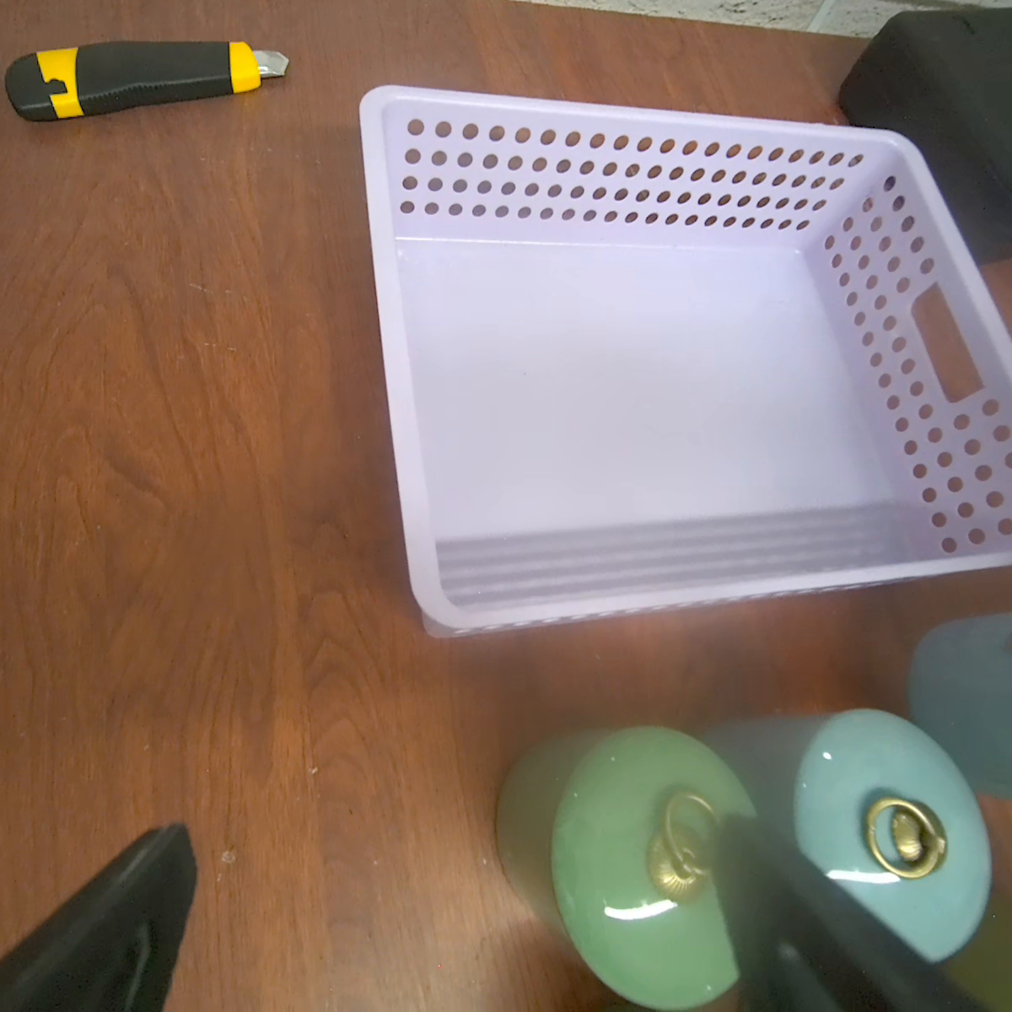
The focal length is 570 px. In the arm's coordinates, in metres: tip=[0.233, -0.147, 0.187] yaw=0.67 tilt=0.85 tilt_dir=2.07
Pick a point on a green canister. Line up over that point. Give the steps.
Green canister: pixel (615, 803)
Going straight down, the gripper lands at: (385, 784)
Offset right in the picture ≈ 0.069 m
Offset up in the picture ≈ -0.002 m
Picture right, in the arm's axes = (cos(yaw), sin(yaw)) = (cos(0.67), sin(0.67)) = (0.784, 0.621)
Picture up, in the arm's axes = (-sin(yaw), cos(yaw)) = (-0.621, 0.784)
Move = offset right × picture right + offset up × picture up = 0.069 × (0.784, 0.621) + (-0.002) × (-0.621, 0.784) = (0.055, 0.041) m
Target = tip + move = (0.233, -0.147) + (0.055, 0.041) = (0.288, -0.106) m
Distance to move = √(0.055² + 0.041²) = 0.069 m
Lined up before moving (within 0.02 m)? 0.069 ≥ 0.02, so no
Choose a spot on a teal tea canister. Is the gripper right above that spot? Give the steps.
Teal tea canister: pixel (856, 785)
Going straight down, the gripper lands at: (385, 784)
Offset right in the picture ≈ 0.161 m
Offset up in the picture ≈ 0.001 m
Picture right, in the arm's axes = (cos(yaw), sin(yaw)) = (cos(0.67), sin(0.67)) = (0.784, 0.621)
Picture up, in the arm's axes = (-sin(yaw), cos(yaw)) = (-0.621, 0.784)
Move = offset right × picture right + offset up × picture up = 0.161 × (0.784, 0.621) + 0.001 × (-0.621, 0.784) = (0.126, 0.101) m
Target = tip + move = (0.233, -0.147) + (0.126, 0.101) = (0.359, -0.046) m
Distance to move = √(0.126² + 0.101²) = 0.161 m
Lined up (within 0.02 m)? 0.161 ≥ 0.02, so no
